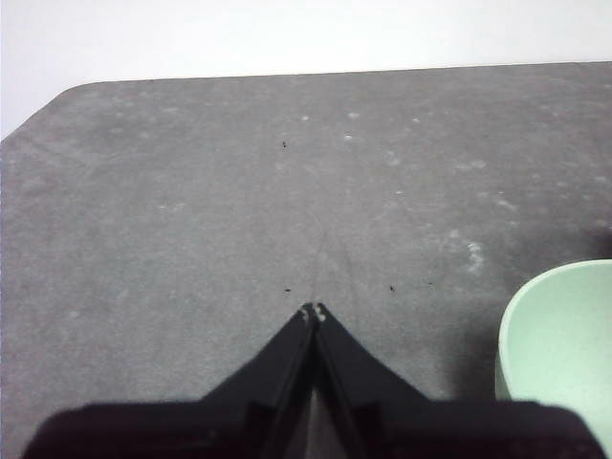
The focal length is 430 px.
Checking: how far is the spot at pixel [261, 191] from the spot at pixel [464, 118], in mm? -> 297
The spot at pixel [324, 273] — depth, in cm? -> 32.1
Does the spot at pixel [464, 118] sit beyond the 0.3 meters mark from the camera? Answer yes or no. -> Yes.
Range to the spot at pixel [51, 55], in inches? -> 27.3
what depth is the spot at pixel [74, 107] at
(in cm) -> 62.3
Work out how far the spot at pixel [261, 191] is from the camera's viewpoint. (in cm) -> 41.8
